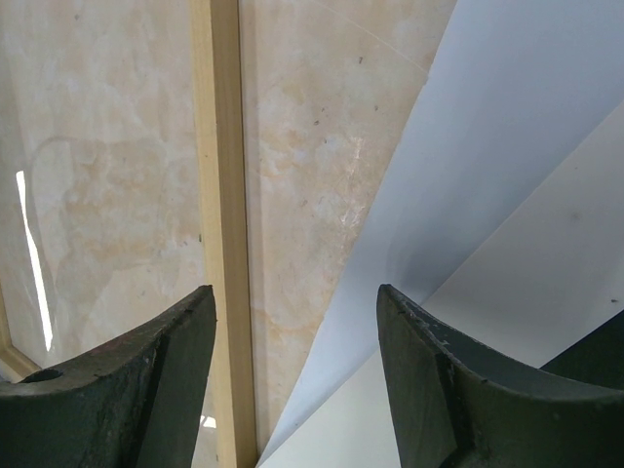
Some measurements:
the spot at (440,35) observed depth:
13.2 centimetres
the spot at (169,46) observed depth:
21.1 centimetres
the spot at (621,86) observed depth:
10.6 centimetres
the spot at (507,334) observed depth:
13.4 centimetres
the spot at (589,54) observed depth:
10.9 centimetres
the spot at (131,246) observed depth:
26.9 centimetres
